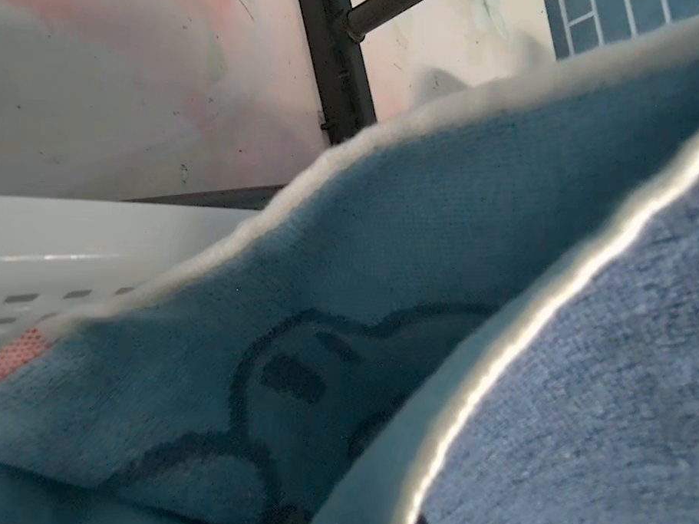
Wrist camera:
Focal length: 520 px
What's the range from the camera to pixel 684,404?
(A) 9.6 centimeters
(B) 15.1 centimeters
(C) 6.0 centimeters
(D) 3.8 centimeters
A
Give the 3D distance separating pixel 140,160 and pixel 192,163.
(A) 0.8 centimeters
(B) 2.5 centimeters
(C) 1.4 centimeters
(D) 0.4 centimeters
B
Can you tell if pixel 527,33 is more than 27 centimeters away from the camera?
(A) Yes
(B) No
A
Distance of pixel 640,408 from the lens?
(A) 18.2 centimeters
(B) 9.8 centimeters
B
